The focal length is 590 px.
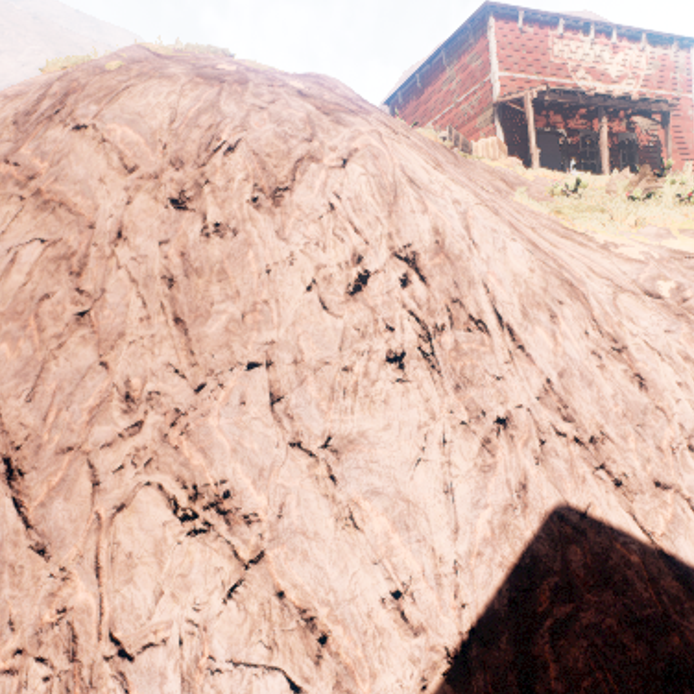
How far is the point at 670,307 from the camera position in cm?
525

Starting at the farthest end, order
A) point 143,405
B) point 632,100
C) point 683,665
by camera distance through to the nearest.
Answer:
point 632,100, point 143,405, point 683,665

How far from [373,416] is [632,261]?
368 cm

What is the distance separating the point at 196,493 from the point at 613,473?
9.72ft

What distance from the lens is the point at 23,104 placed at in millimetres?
7582

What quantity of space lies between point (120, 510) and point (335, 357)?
1.81 meters

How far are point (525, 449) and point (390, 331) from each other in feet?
4.50

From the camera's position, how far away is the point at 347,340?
4602mm

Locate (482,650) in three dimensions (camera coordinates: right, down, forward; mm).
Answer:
(852, 1912, 3459)

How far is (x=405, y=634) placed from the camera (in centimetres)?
359

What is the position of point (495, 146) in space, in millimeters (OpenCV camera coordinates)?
(3883, -5083, 15480)

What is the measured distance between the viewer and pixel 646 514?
3906 mm

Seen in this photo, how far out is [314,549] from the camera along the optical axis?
385 cm

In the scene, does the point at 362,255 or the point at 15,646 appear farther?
the point at 362,255

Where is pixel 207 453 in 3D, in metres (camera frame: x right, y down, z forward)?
(-0.96, 0.76, 4.23)

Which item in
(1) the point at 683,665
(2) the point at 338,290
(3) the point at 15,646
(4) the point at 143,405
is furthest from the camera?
(2) the point at 338,290

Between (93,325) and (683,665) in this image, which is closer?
(683,665)

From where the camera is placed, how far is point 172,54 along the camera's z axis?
8599mm

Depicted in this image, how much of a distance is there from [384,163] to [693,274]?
3342mm

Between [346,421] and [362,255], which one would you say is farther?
[362,255]

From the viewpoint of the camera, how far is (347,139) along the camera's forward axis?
5683 millimetres

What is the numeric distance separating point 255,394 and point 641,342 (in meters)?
3.24

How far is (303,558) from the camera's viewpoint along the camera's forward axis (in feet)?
12.5
